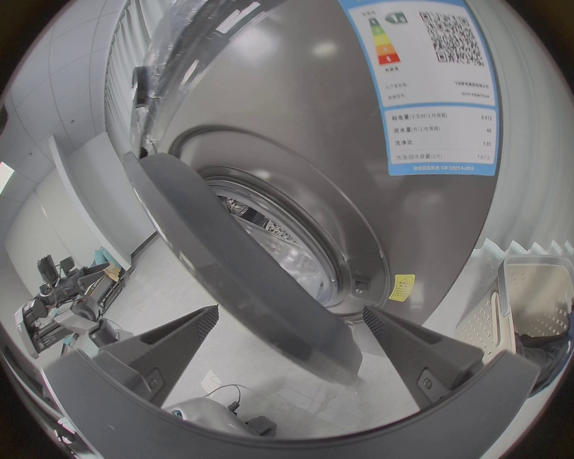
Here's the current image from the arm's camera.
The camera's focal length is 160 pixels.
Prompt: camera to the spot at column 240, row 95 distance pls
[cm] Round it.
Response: Roughly 8 cm

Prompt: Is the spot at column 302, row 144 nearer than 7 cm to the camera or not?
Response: No

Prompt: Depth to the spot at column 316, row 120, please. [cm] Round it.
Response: Roughly 8 cm

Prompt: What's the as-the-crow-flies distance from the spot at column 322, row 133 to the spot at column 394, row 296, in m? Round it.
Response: Roughly 0.18 m

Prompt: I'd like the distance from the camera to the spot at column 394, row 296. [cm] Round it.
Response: Roughly 14 cm

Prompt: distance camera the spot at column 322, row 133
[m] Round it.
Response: Roughly 0.08 m

